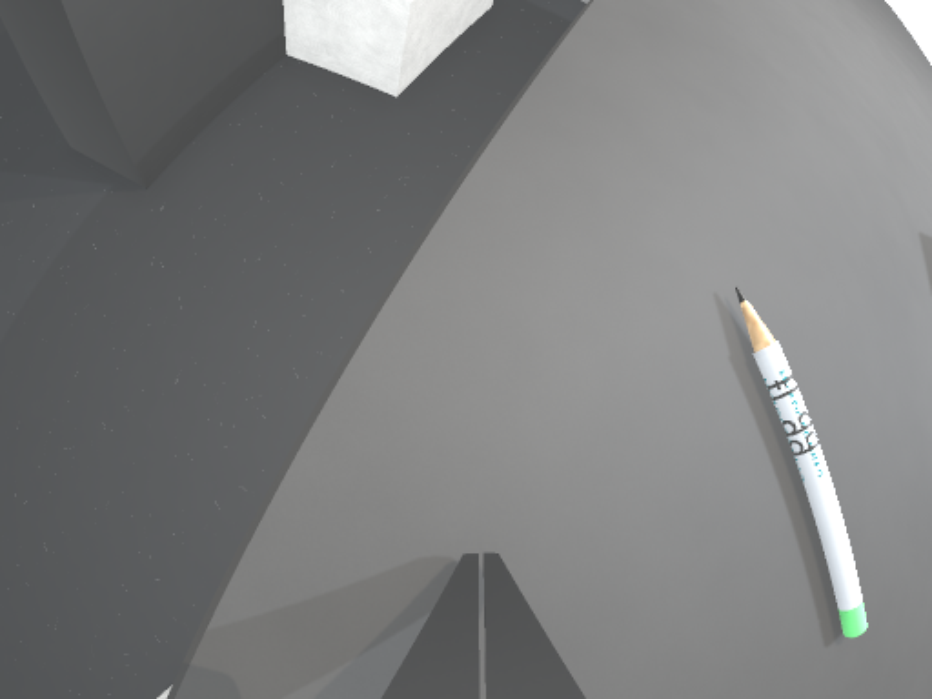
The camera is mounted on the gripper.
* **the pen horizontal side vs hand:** Right.
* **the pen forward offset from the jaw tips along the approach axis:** 2.5 cm.
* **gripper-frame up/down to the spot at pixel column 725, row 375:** Up by 2.9 cm.
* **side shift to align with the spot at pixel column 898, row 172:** Right by 28.8 cm.
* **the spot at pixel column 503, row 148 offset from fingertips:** Right by 0.7 cm, up by 9.2 cm, forward by 6.1 cm.
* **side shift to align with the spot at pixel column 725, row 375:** Right by 7.0 cm.
